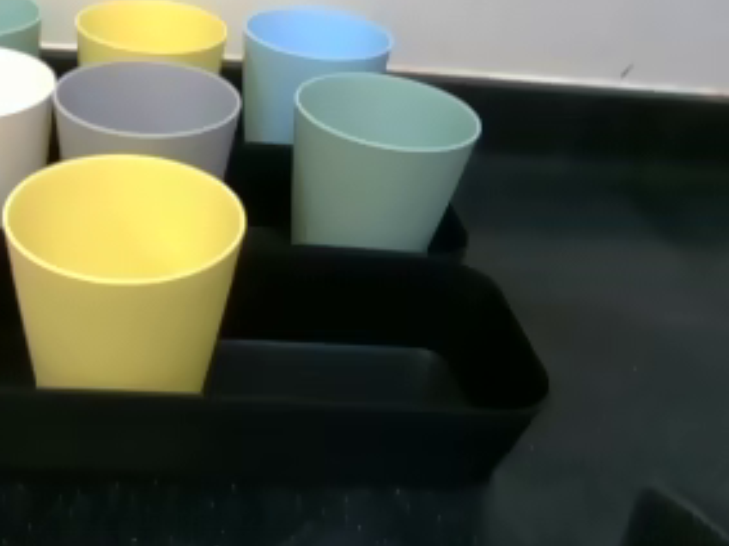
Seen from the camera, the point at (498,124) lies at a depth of 55.3cm.
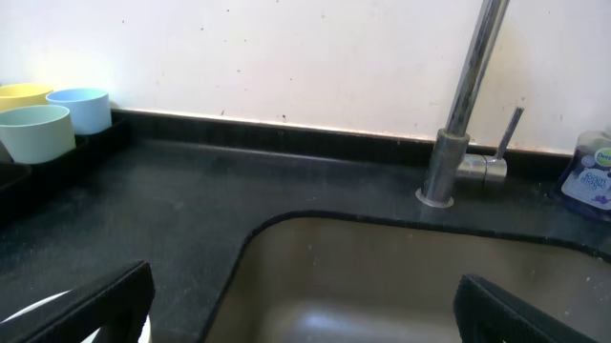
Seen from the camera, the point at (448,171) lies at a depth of 38.5cm.
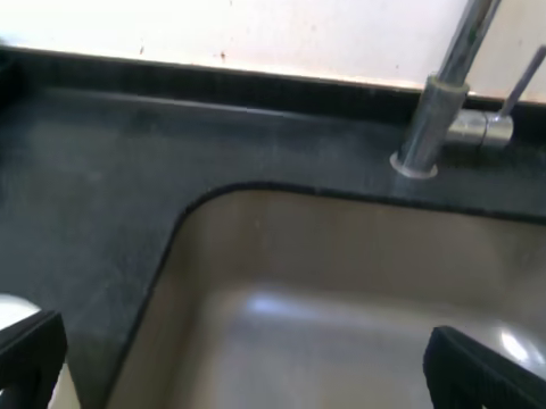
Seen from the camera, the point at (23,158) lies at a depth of 36.1cm.
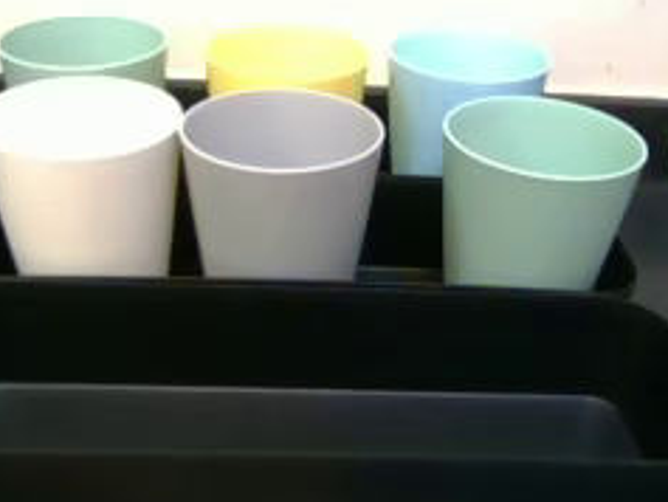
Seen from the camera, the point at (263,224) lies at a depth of 33.1cm.
